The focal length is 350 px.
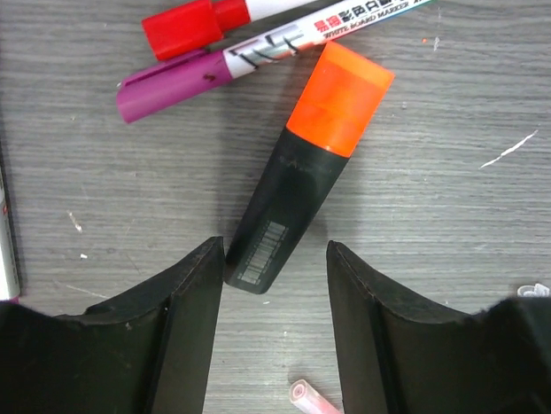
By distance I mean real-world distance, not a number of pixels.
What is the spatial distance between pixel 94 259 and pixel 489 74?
0.182 meters

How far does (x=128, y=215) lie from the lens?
0.149 metres

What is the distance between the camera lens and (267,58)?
0.117 m

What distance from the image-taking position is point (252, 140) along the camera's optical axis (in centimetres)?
13.8

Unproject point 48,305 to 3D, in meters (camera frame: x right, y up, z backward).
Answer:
(-0.110, -0.048, -0.167)

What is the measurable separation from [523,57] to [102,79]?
0.157 m

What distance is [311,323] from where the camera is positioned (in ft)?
0.585

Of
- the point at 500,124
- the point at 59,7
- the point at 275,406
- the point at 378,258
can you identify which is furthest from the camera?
the point at 275,406

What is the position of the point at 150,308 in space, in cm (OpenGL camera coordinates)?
(-2.7, -2.2, -7.4)

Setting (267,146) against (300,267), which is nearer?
(267,146)

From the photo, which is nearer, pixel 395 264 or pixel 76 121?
pixel 76 121

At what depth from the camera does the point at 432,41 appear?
0.125 metres

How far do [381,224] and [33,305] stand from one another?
0.170 m

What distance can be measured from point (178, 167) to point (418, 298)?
101 millimetres

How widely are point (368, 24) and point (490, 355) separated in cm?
11.1

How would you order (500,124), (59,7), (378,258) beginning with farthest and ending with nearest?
(378,258), (500,124), (59,7)

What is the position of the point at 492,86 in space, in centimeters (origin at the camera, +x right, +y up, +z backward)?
(8.4, 4.7, -13.2)

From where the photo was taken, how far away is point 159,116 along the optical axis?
0.133m

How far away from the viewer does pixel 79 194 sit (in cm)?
14.5

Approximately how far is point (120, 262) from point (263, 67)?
106 mm

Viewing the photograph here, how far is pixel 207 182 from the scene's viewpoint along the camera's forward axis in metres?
0.144

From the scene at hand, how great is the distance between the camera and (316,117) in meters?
0.116

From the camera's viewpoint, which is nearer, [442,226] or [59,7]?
[59,7]
